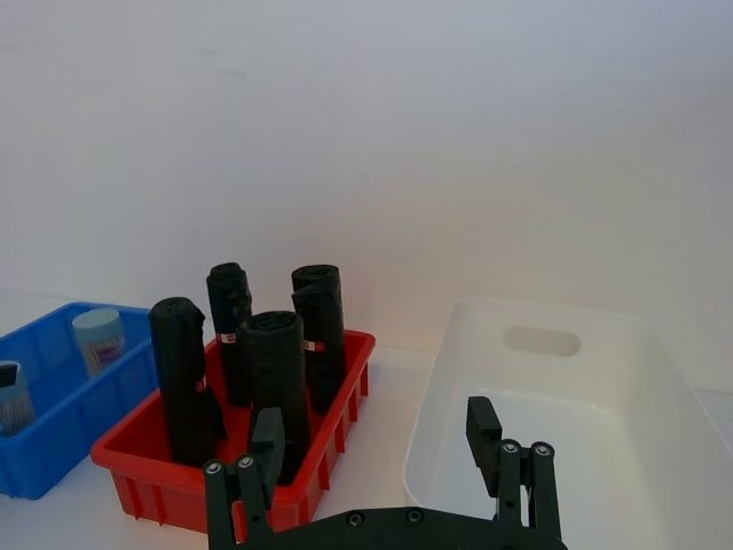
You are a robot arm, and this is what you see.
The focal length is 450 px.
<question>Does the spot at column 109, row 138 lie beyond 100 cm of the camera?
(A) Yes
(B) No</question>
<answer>B</answer>
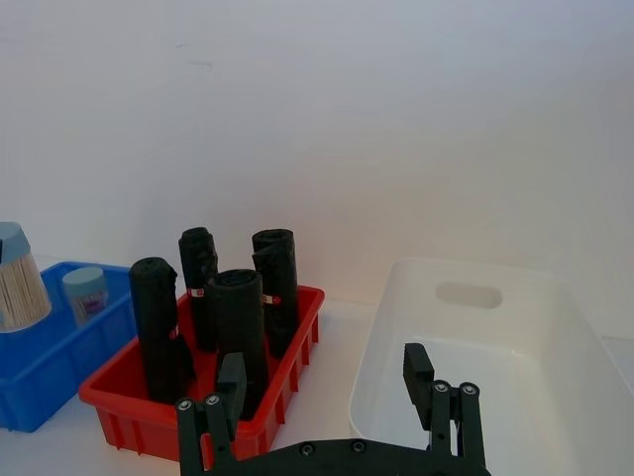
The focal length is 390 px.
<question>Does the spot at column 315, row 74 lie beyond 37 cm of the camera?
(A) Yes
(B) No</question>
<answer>A</answer>
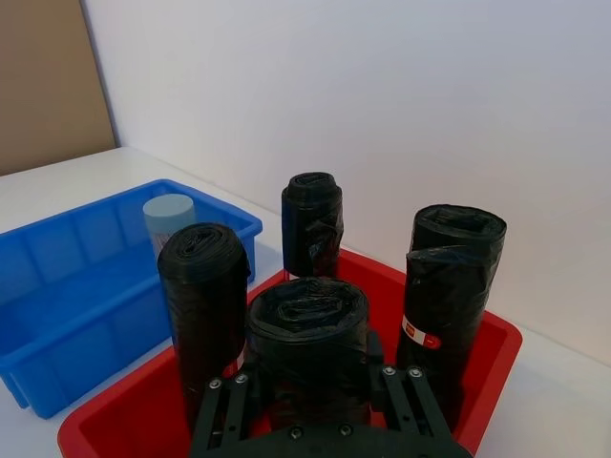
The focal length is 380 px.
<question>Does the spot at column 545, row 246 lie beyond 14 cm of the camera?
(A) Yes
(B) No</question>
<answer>A</answer>
